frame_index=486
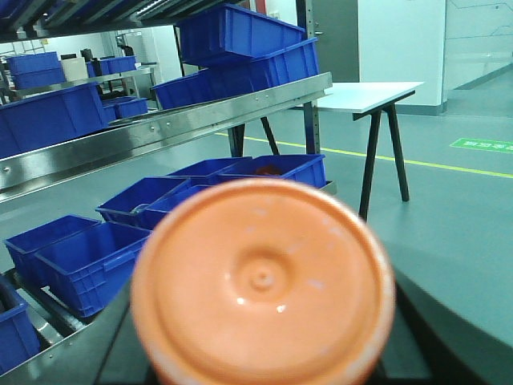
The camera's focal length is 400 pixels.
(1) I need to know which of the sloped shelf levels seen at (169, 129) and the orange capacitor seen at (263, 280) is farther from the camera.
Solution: sloped shelf levels
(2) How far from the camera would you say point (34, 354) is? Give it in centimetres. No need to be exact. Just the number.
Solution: 94
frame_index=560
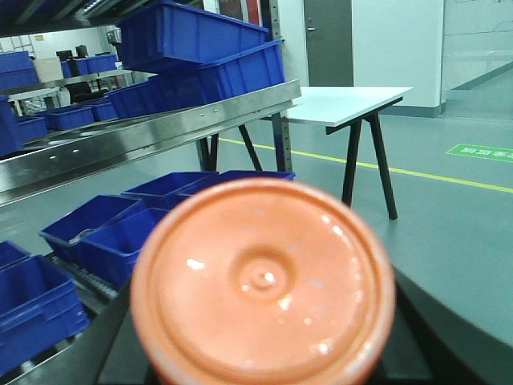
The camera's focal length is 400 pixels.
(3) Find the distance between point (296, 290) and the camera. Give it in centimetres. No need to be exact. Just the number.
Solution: 8
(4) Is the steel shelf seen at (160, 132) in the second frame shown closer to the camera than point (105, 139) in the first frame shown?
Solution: No
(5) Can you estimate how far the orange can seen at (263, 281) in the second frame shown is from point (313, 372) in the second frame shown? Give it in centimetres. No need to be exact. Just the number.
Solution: 2
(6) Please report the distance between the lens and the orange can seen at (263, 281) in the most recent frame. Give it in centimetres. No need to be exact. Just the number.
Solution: 8
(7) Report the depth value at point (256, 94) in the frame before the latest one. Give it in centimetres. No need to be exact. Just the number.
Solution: 149
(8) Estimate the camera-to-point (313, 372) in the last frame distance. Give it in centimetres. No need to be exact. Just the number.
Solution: 7
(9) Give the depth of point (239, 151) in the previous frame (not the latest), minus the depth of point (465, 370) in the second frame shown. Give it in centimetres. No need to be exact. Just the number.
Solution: 238
